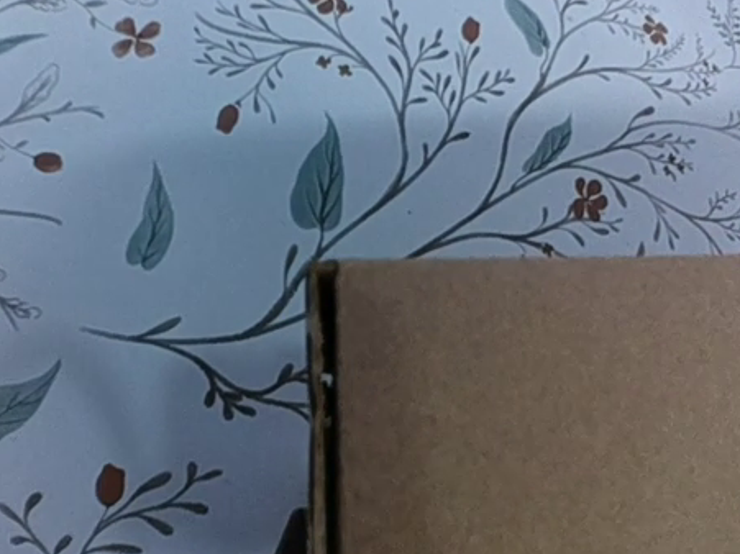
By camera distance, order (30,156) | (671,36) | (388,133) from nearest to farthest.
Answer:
(30,156)
(388,133)
(671,36)

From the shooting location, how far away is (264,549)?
0.133 meters

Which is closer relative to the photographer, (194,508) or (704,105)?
(194,508)

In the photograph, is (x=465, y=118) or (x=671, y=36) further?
(x=671, y=36)

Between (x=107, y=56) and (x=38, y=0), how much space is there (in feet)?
0.100

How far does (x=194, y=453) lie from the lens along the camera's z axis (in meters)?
0.132

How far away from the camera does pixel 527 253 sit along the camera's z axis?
0.537 feet

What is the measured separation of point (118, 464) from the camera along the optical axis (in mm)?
126

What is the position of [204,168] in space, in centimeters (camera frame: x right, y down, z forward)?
(-4.3, -2.8, 13.8)

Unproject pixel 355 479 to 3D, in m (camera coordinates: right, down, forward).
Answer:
(-0.001, 0.020, 0.053)

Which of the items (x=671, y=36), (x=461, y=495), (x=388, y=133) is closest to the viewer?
(x=461, y=495)

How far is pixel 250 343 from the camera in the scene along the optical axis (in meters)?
0.138

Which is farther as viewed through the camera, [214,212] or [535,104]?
[535,104]

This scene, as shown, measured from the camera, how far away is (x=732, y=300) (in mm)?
66

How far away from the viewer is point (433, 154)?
0.516 ft

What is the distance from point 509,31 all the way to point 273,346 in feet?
0.411

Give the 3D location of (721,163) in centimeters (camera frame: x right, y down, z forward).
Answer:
(14.5, -4.4, 19.6)

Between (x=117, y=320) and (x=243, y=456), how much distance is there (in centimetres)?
4.7

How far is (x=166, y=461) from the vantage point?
0.425 feet

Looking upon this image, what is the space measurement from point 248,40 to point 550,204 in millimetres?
103

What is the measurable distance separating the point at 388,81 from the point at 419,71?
0.011 meters

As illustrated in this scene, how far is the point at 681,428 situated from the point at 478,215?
10.9cm

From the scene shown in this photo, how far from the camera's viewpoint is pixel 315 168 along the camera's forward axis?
147mm
